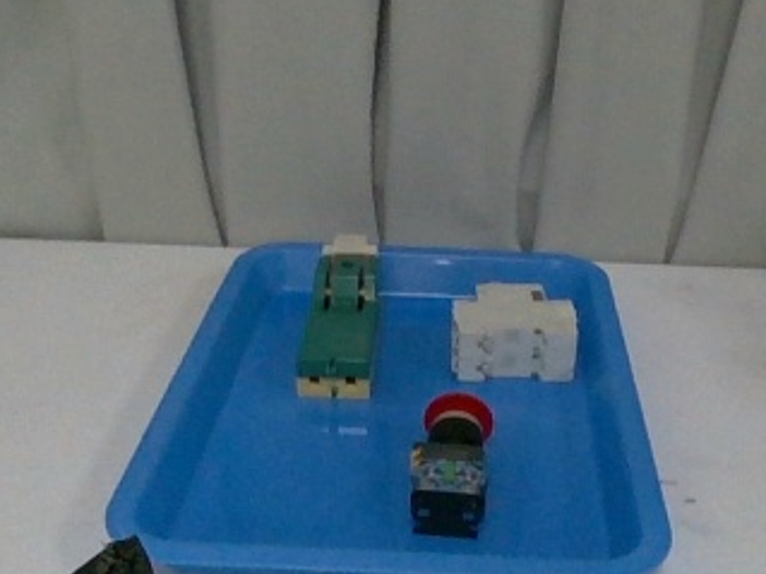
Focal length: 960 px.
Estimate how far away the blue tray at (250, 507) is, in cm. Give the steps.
True span ≈ 26.2 cm
Edges: (162, 401), (646, 431)
Span in pixels = √((646 − 162)² + (431 − 401)²) = 485 px
Distance from the camera = focal length × true span / span in pixels = 960 × 26.2 / 485 = 51.9 cm
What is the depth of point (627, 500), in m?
0.47
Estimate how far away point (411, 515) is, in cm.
48.3
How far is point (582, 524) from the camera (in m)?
0.49
